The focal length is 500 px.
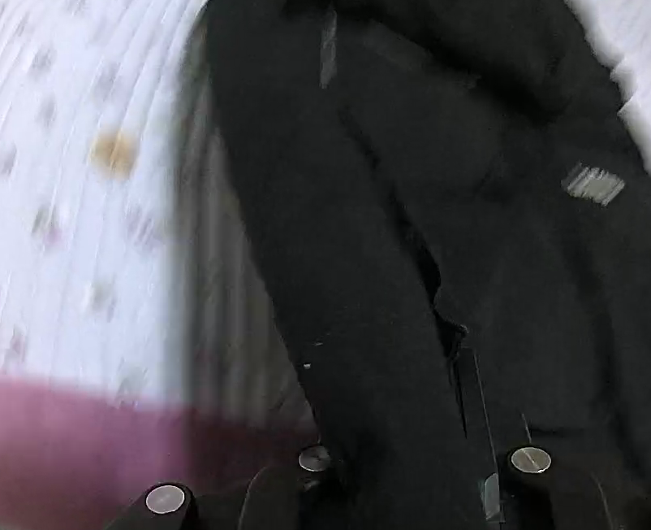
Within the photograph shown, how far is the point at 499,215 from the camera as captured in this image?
0.858 ft

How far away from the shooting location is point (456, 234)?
237 mm

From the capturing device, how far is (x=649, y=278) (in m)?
0.305

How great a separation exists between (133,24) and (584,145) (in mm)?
333

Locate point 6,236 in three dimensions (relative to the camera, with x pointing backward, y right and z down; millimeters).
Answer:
(-151, -114, -7)

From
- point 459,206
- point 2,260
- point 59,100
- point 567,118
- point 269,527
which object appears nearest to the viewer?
point 269,527

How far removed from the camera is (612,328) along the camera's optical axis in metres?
0.256

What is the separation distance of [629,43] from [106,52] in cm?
85.5

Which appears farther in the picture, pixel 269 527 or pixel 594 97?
pixel 594 97

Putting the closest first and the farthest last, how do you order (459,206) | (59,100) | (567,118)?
(59,100), (459,206), (567,118)

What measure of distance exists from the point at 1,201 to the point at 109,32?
0.354 feet

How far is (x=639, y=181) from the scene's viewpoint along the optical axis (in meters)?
0.378

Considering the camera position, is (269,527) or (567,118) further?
(567,118)

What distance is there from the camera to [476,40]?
0.286m

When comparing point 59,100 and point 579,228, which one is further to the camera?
point 579,228

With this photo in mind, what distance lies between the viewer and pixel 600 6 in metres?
0.730

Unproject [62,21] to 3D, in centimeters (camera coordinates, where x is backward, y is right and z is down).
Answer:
(-20.5, -13.8, -11.3)

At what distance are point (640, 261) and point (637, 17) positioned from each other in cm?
73.2

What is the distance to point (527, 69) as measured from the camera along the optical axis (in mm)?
294

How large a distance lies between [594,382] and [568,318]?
3.9 centimetres

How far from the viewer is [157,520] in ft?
0.205

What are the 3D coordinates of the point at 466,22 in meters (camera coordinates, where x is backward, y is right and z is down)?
(-0.283, 0.084, -0.154)

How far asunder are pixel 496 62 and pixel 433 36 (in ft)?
0.147
